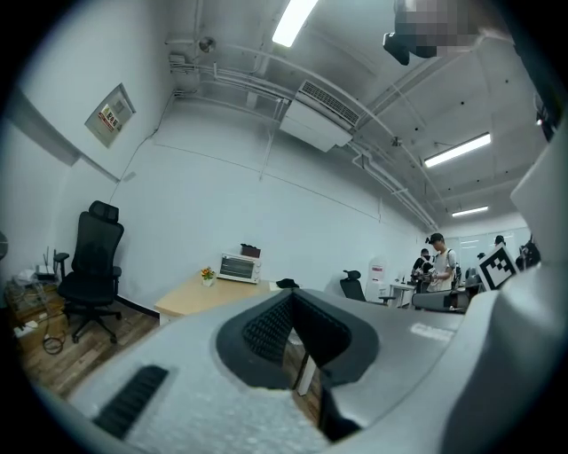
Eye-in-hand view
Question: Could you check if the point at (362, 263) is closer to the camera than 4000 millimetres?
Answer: yes

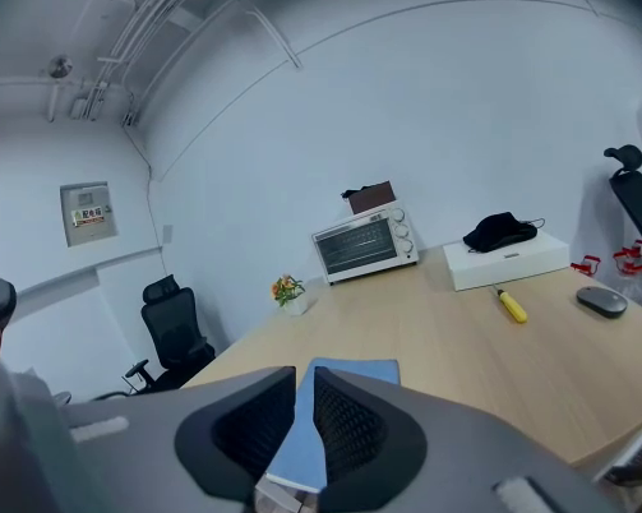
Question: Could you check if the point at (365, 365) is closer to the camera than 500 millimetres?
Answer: yes

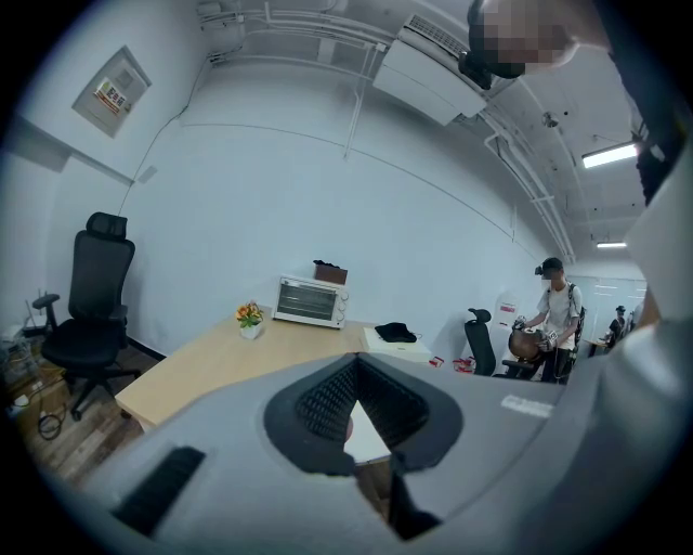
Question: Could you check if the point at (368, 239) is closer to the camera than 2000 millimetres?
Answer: yes

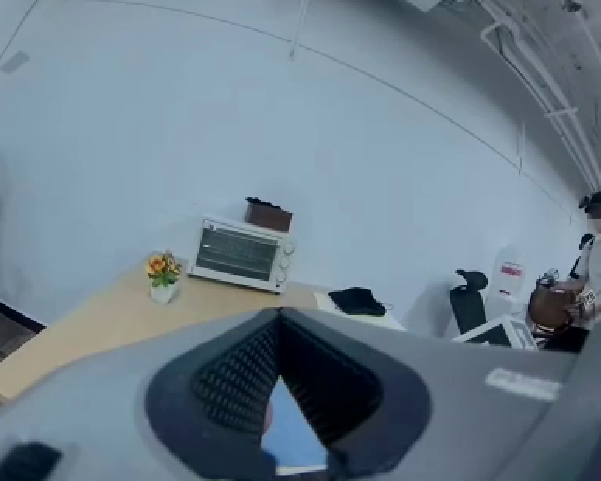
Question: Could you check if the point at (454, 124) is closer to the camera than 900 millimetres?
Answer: no

